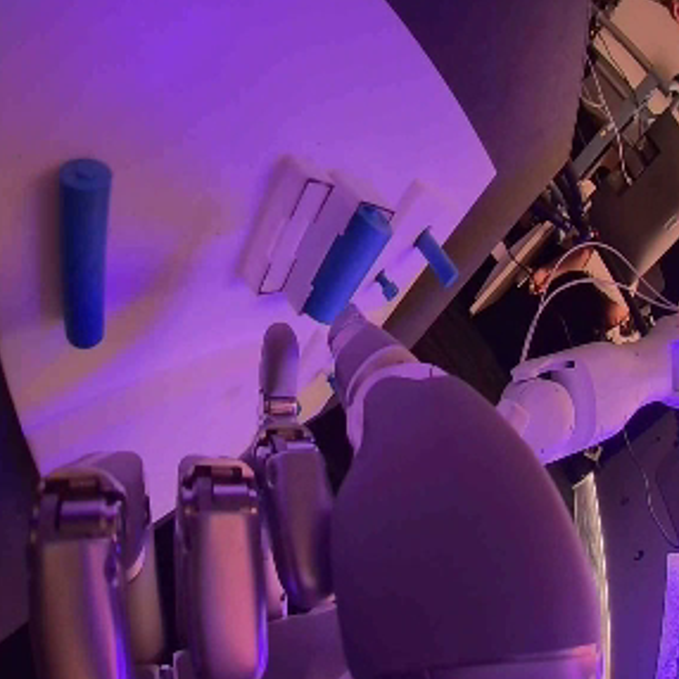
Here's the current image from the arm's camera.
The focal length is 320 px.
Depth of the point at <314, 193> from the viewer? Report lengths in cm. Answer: around 13.3 centimeters
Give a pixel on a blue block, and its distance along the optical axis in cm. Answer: <345, 262>, 16.6 centimeters
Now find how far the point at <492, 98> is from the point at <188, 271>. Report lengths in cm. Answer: around 22.7 centimeters
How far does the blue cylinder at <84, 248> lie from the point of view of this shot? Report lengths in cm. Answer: around 7.0 centimeters
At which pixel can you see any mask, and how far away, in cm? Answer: I can't find the mask in this picture.
